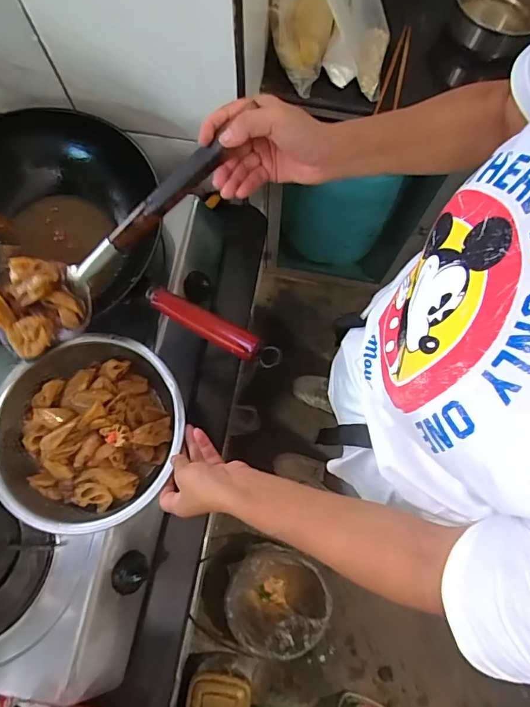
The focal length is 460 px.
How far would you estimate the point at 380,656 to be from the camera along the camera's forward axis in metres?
1.21

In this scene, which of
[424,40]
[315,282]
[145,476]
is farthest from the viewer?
[315,282]

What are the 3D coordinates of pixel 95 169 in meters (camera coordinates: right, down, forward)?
(-0.246, -0.266, 0.656)

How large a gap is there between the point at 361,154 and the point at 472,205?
150mm

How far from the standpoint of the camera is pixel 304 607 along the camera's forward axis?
4.052 feet

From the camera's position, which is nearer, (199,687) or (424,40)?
(424,40)

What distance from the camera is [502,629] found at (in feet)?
0.89

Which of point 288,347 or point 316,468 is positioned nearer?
point 316,468

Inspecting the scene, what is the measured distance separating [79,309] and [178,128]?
1.148ft

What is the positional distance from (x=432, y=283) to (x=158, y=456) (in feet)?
1.39

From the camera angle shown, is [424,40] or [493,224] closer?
[493,224]

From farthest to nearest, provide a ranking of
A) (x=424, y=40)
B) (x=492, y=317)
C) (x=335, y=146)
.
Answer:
(x=424, y=40) → (x=335, y=146) → (x=492, y=317)

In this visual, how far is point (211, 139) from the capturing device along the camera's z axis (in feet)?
1.38

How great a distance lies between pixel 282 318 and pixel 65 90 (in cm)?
91.9

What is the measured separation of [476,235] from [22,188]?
627 millimetres

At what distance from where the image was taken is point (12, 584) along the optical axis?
593 mm

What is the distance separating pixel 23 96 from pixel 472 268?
0.70m

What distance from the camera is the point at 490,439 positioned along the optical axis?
25.1 centimetres

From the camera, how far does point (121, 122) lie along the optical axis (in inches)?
26.88

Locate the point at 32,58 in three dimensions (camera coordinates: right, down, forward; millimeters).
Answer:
(-302, -382, 582)

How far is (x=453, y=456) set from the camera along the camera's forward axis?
27.9cm

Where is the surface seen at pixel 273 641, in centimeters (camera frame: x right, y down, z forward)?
(2.1, 66.9, 110.0)

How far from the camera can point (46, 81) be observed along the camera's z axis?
24.57 inches
